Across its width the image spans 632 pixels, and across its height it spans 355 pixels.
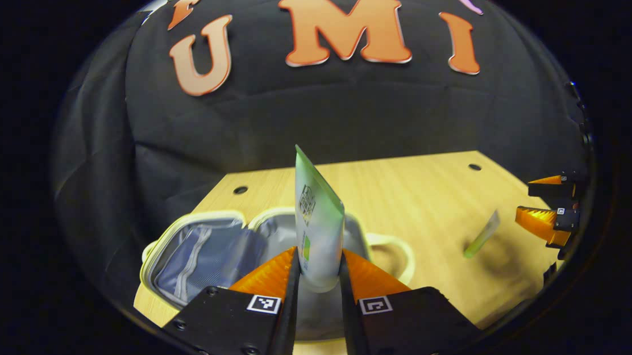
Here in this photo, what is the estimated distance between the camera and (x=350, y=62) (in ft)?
1.32

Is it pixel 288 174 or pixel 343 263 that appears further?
pixel 288 174

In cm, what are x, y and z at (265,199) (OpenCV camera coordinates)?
(-15.4, 7.6, 53.5)

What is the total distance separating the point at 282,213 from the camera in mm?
365

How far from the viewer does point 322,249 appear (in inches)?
3.82

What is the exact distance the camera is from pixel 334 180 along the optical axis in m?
0.57

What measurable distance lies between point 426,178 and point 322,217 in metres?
0.54

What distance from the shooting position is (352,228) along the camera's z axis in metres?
0.32

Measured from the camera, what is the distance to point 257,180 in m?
0.65

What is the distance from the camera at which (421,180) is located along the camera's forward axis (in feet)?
1.62

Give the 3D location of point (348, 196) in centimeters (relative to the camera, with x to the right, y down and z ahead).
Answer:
(9.1, 6.2, 49.3)

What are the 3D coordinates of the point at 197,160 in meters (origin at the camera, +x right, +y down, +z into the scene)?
(-0.503, -0.075, 0.642)

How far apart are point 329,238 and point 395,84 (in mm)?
548

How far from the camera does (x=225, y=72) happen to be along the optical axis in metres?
0.41

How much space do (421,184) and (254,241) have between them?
480 mm

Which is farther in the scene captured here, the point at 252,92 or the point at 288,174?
the point at 288,174

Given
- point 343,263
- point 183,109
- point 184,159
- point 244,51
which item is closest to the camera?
point 343,263

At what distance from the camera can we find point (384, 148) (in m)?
0.60

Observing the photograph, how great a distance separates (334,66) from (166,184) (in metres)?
0.86

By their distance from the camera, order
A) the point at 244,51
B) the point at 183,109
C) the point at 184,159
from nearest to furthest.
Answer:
the point at 244,51 < the point at 183,109 < the point at 184,159

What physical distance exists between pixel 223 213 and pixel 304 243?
35.3 cm

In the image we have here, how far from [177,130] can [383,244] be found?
0.80 m

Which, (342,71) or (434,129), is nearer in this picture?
(342,71)
